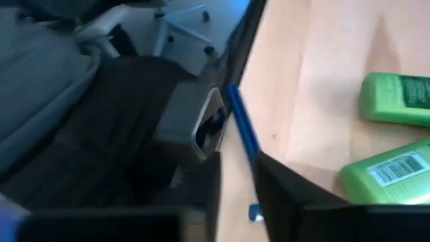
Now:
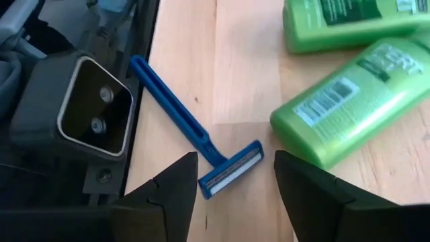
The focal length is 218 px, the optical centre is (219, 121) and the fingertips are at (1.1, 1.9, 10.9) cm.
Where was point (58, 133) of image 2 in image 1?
[193, 139]
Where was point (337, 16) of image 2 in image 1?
[416, 100]
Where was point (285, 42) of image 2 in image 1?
[360, 108]
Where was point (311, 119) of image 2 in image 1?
[383, 180]
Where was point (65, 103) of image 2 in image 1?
[200, 120]
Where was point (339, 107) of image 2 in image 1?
[410, 177]
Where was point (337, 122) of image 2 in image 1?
[406, 189]
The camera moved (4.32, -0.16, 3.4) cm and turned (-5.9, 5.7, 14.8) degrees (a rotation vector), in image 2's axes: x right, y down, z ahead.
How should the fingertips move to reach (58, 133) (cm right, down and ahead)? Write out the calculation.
Match in image 1: (193, 139)
Lens distortion: small
With the camera's turn undone = (193, 139) rotated by (5.9, -5.7, -14.8) degrees = (174, 126)
Parallax in x = 174 − 58 = 116 px
Pixels from centre = 174 − 219 = -45 px
Depth = (focal length × move right − pixels from centre × move ahead) ÷ parallax = (218 × 4.32 − (-45) × 3.4) ÷ 116 = (941.76 − (-153)) ÷ 116 = 1094.76 ÷ 116 = 9.4 cm
Right of the camera = (x − centre x) × depth ÷ focal length = (58 − 219) × 9.4 ÷ 218 = -6.9 cm
Down from the camera = (y − centre y) × depth ÷ focal length = (133 − 121) × 9.4 ÷ 218 = 0.5 cm
From the fingertips = (right, down, depth) − fingertips = (-6.9, 0.5, 9.4) − (1.1, 1.9, 10.9) = (-8.0, -1.4, -1.5) cm
Between the fingers? no
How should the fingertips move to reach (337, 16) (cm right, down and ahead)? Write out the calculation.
Match in image 1: (416, 100)
Lens distortion: small
With the camera's turn undone = (416, 100) rotated by (5.9, -5.7, -14.8) degrees = (371, 35)
Parallax in x = 371 − 337 = 34 px
Pixels from centre = 371 − 219 = 152 px
Depth = (focal length × move right − pixels from centre × move ahead) ÷ parallax = (218 × 4.32 − 152 × 3.4) ÷ 34 = (941.76 − 516.8) ÷ 34 = 424.96 ÷ 34 = 12.5 cm
Right of the camera ≈ 6.9 cm
Down from the camera ≈ -6.1 cm
From the fingertips = (right, down, depth) − fingertips = (6.9, -6.1, 12.5) − (1.1, 1.9, 10.9) = (5.8, -8.0, 1.6) cm
Between the fingers? no
